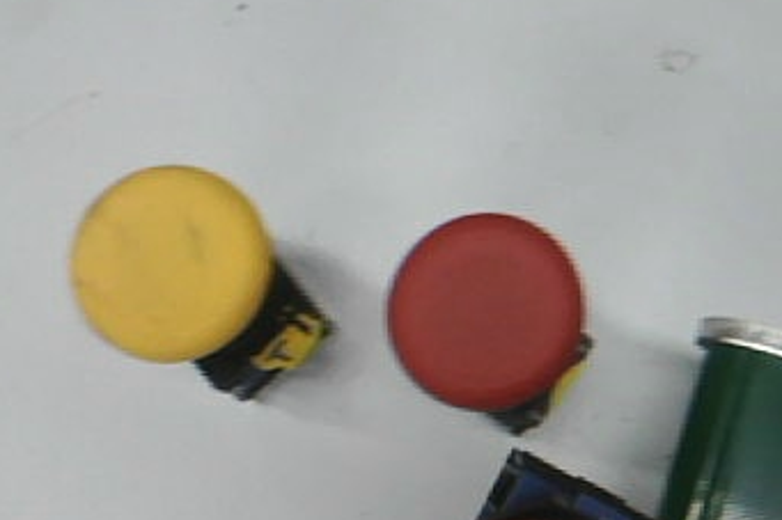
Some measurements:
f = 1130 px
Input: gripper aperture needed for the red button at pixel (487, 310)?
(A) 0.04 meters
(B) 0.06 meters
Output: (A) 0.04 meters
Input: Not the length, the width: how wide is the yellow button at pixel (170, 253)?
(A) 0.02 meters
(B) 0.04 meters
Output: (B) 0.04 meters
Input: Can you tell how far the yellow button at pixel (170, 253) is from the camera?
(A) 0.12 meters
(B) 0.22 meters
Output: (B) 0.22 meters
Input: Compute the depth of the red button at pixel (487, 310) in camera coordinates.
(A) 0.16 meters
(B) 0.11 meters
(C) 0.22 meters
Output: (C) 0.22 meters
